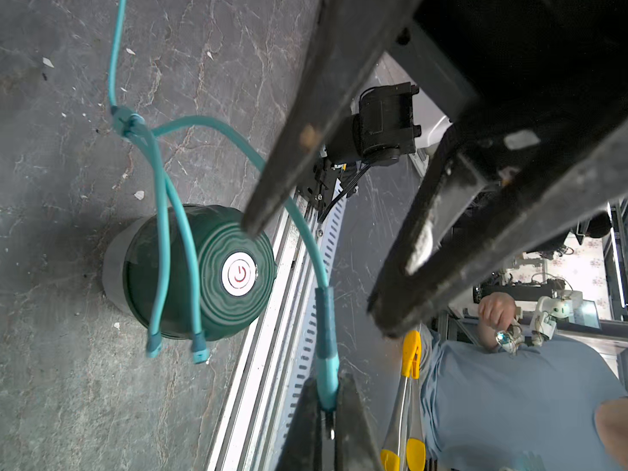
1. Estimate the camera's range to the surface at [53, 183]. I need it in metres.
0.207 m
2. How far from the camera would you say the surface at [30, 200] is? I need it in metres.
0.198 m
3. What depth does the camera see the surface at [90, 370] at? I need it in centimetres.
21.9 cm
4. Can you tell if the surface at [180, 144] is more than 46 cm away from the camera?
No
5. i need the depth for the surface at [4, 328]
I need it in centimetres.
18.7 cm
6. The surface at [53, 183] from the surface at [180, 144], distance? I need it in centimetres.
9.9 cm
